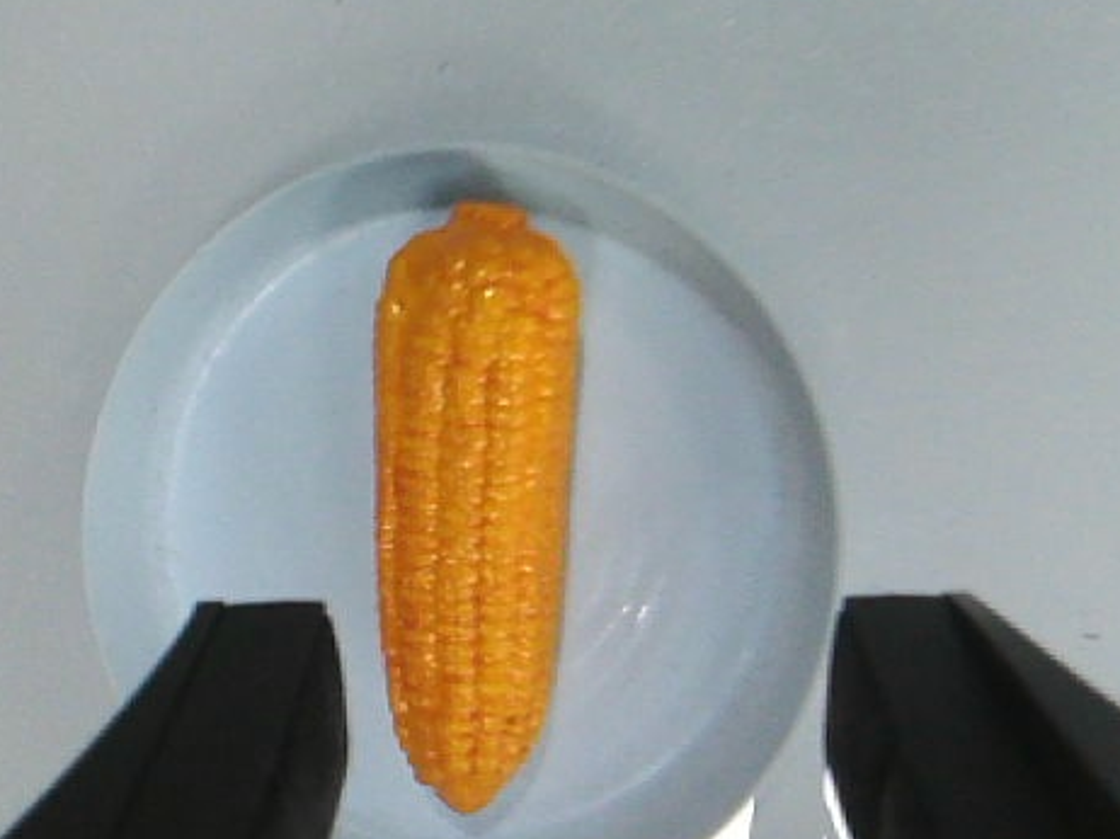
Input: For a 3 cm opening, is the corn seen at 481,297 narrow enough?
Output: no
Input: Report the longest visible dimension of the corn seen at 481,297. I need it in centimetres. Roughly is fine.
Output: Roughly 14 cm.
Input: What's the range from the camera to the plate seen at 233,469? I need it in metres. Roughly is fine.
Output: Depth: 0.31 m.
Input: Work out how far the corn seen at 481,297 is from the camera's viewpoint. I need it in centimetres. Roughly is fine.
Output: Looks like 25 cm.
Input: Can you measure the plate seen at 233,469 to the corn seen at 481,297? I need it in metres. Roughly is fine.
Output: About 0.10 m apart.
